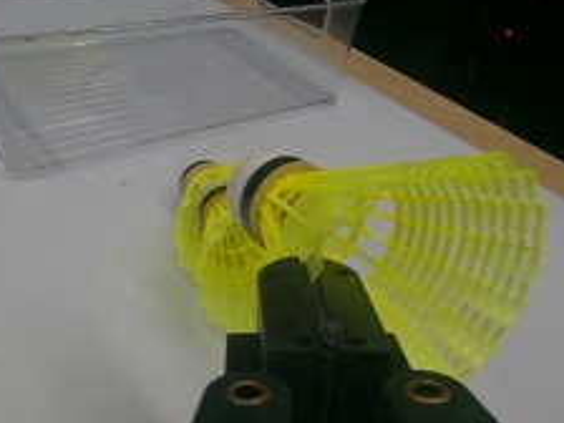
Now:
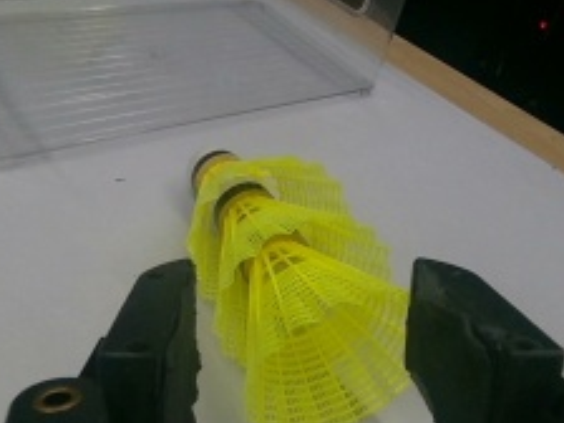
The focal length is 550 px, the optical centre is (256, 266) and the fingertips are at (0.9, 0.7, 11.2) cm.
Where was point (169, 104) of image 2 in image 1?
[160, 120]
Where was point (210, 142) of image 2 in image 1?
[196, 150]
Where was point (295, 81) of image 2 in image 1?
[267, 96]
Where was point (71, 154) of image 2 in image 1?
[82, 165]
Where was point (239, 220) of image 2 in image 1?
[216, 217]
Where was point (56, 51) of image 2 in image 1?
[62, 80]
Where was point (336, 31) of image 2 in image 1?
[301, 50]
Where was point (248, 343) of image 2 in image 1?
[233, 315]
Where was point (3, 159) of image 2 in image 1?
[27, 170]
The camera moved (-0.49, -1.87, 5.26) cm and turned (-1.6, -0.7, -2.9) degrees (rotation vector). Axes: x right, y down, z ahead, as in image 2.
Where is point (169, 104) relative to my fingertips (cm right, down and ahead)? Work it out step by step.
Same point in image 1: (160, 120)
Lens distortion: small
Corrected for the turn = (160, 120) rotated by (1.6, 0.7, 2.9) degrees = (174, 99)
Parallax in x = 174 - 169 = 5 px, too small to triangulate
Estimated depth ~ 28.8 cm
Right of the camera = (x - centre x) * depth / focal length = (169 - 256) * 28.8 / 550 = -4.6 cm
Down from the camera = (y - centre y) * depth / focal length = (104 - 266) * 28.8 / 550 = -8.5 cm
From the fingertips = (right, down, depth) - fingertips = (-4.6, -8.5, 28.8) - (0.9, 0.7, 11.2) = (-5.5, -9.2, 17.6) cm
Would closing now pinch that exact spot? no
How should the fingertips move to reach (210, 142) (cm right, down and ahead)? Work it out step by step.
Same point in image 1: (196, 150)
Lens distortion: small
Corrected for the turn = (196, 150) rotated by (1.6, 0.7, 2.9) degrees = (209, 131)
Parallax in y = 131 - 142 = -11 px
Pixels from centre = 131 - 266 = -135 px
Depth = (focal length * move down - pixels from centre * move ahead) / parallax = (550 * (-1.87) - (-135) * 5.26) / (-11) = (-1028.5 - (-710.1)) / (-11) = -318.4 / (-11) = 28.9 cm
Right of the camera = (x - centre x) * depth / focal length = (210 - 256) * 28.9 / 550 = -2.4 cm
Down from the camera = (y - centre y) * depth / focal length = (142 - 266) * 28.9 / 550 = -6.5 cm
From the fingertips = (right, down, depth) - fingertips = (-2.4, -6.5, 28.9) - (0.9, 0.7, 11.2) = (-3.3, -7.2, 17.7) cm
Would closing now pinch that exact spot? no
